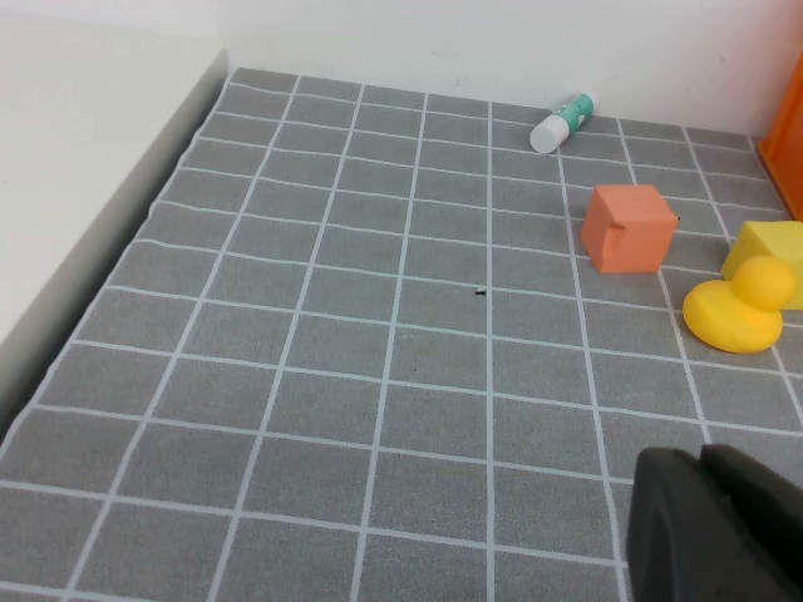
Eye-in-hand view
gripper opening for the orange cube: 0.052 m.
